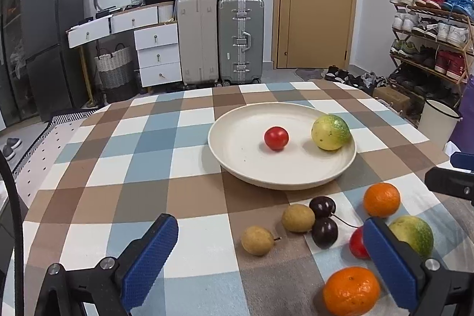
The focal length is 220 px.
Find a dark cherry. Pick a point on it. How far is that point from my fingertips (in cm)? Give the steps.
Where the fingertips would meet: at (270, 209), depth ≈ 13.1 cm
Dark cherry: at (325, 230), depth ≈ 21.4 cm
Forward = object depth - fingertip depth = 21.4 - 13.1 = 8.3 cm
Right of the fingertips ≈ 5.7 cm
Down from the fingertips ≈ 4.7 cm
Straight-line distance = √(forward² + right² + down²) = √(8.3² + 5.7² + 4.7²) = 11.1 cm
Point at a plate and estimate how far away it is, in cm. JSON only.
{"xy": [237, 144], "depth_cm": 36.9}
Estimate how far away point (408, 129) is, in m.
0.465
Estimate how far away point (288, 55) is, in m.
2.905
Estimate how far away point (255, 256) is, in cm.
21.2
